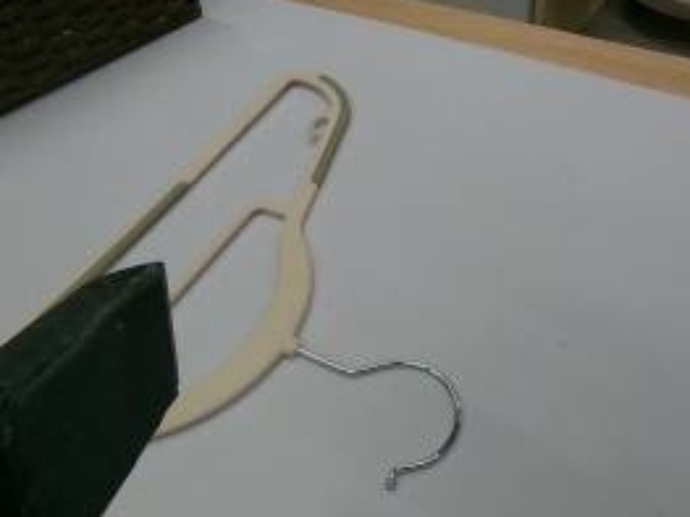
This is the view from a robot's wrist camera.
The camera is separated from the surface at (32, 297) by 11.4 inches.
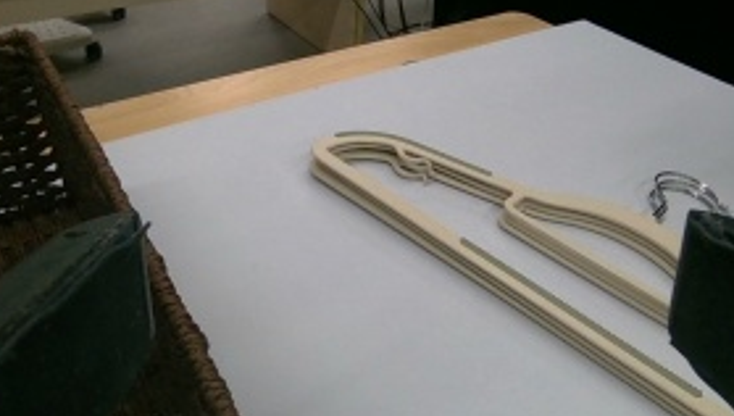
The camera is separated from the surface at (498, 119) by 20.1 inches.
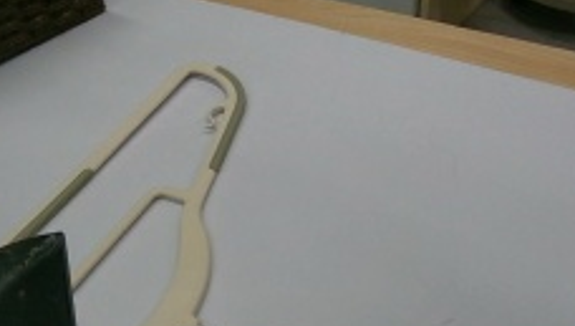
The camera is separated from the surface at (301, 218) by 11.5 inches.
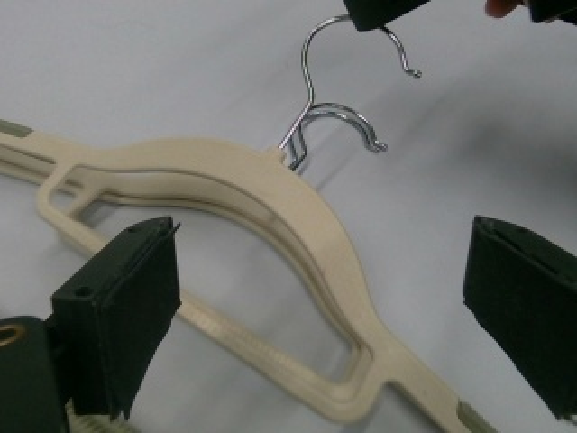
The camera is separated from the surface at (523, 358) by 3.2 inches.
